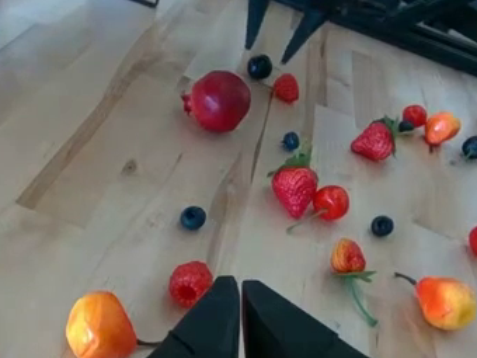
Suppose scene points in front of the lens get negative z values. Which object's z is the maximum of the two, the pomegranate or the orange fruit located at (x=98, y=326)?
The orange fruit.

If the photo were read like a map with north at the top, which of the pomegranate or the raspberry would be further north?
The pomegranate.

Dragging the mouse pointer from the orange fruit located at (x=98, y=326) to the pomegranate in this image, which way would it move, right or left?
Right.

If this photo were mirrored by mistake, on which side of the pomegranate would the orange fruit located at (x=98, y=326) appear, left or right?
Right.

